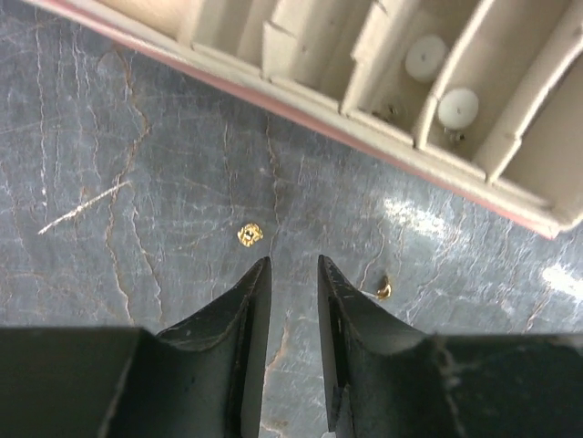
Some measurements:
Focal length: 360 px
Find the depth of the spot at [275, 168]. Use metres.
0.172
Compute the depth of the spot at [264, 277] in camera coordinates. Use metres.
0.127
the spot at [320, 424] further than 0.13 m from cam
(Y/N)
Y
